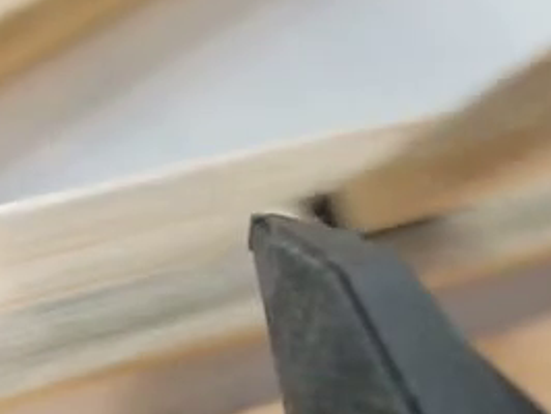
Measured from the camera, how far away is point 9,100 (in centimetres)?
13.5

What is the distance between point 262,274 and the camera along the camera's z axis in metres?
0.097

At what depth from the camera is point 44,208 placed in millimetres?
116

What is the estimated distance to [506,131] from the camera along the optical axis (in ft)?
0.354

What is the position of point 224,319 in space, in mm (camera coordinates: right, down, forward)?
(-10, 22, 122)

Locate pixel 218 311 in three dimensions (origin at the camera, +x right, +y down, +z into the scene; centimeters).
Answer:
(-1.1, 2.0, 12.2)

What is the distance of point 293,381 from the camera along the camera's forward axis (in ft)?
0.287

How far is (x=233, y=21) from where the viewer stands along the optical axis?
161mm

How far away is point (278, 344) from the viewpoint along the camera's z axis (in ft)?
0.304

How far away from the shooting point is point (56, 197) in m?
0.117

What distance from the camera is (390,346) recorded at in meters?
0.066

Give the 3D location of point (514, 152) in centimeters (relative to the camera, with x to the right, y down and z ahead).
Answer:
(3.6, -0.9, 11.1)
